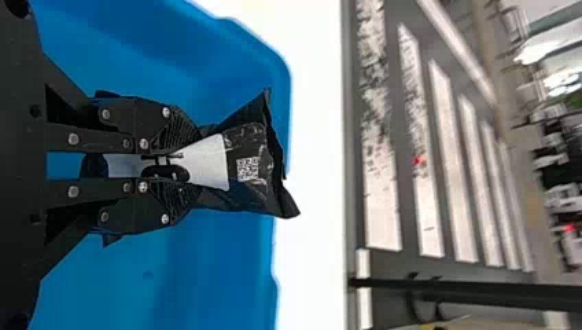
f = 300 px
How distant is the surface at (533, 41) from the surface at (358, 257) in feet?

21.7

I'd like to know the distance between the surface at (548, 83) and the surface at (345, 25). (in feet)

18.3

How far does the camera sit from the surface at (533, 41) in feet?

18.9

Work out which of the surface at (548, 83) and the surface at (467, 69) is closer to the camera.

surface at (467, 69)

How far is the surface at (549, 109) from where the picture was taken in feet?

17.9

i need the depth for the surface at (358, 257)
(in feet)

5.5

If you measured straight from the surface at (446, 252) to the surface at (549, 109) with a ruler, what would you get in feet?

15.7

